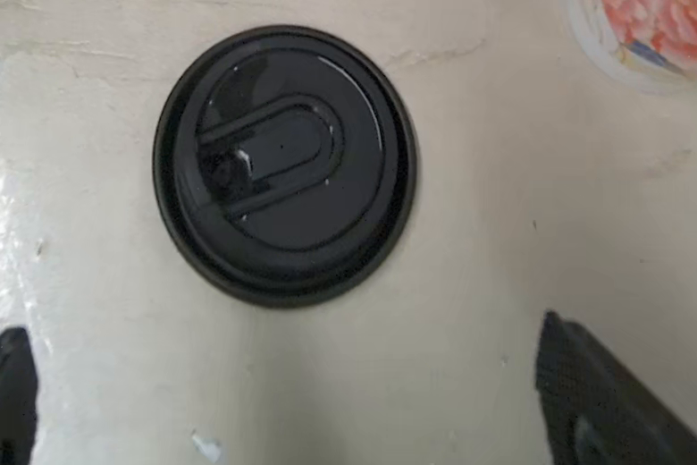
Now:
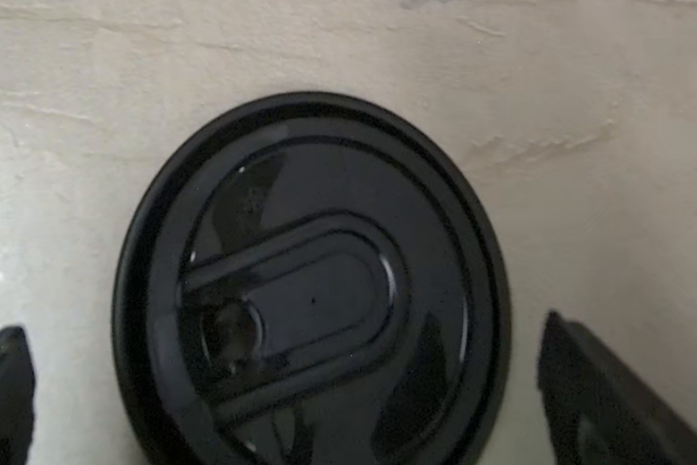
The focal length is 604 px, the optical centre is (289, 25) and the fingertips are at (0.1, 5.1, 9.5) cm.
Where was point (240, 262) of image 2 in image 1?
[235, 126]
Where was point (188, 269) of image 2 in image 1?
[201, 131]
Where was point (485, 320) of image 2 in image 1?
[393, 152]
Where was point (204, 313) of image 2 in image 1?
[212, 161]
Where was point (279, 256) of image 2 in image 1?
[259, 122]
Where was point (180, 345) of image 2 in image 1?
[200, 174]
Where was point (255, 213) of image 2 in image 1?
[243, 98]
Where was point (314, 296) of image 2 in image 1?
[282, 144]
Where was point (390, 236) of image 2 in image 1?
[331, 106]
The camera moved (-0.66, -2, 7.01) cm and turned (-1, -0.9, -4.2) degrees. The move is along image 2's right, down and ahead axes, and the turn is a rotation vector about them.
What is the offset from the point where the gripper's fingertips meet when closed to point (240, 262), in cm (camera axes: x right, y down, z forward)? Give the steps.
Match in image 1: (235, 126)
Lens distortion: small
With the camera's turn undone = (235, 126) rotated by (1, 0.9, 4.2) degrees = (238, 111)
Parallax in y = 111 - 262 = -151 px
Pixels from centre = 111 - 25 = 86 px
Depth = (focal length × move down - pixels from centre × move ahead) / parallax = (604 × (-2) - 86 × 7.01) / (-151) = (-1208 - 602.86) / (-151) = -1810.86 / (-151) = 12.0 cm
Right of the camera ≈ -1.0 cm
Down from the camera ≈ 4.4 cm
From the fingertips = (right, down, depth) - fingertips = (-1.0, 4.4, 12.0) - (0.1, 5.1, 9.5) = (-1.1, -0.7, 2.5) cm
Would closing now pinch that exact spot? no
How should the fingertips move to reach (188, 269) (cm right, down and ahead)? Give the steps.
Match in image 1: (201, 131)
Lens distortion: small
With the camera's turn undone = (201, 131) rotated by (1, 0.9, 4.2) degrees = (204, 114)
Parallax in y = 114 - 269 = -155 px
Pixels from centre = 114 - 25 = 89 px
Depth = (focal length × move down - pixels from centre × move ahead) / parallax = (604 × (-2) - 89 × 7.01) / (-155) = (-1208 - 623.89) / (-155) = -1831.89 / (-155) = 11.8 cm
Right of the camera ≈ -2.0 cm
Down from the camera ≈ 4.5 cm
From the fingertips = (right, down, depth) - fingertips = (-2.0, 4.5, 11.8) - (0.1, 5.1, 9.5) = (-2.1, -0.6, 2.3) cm
Would closing now pinch that exact spot? no
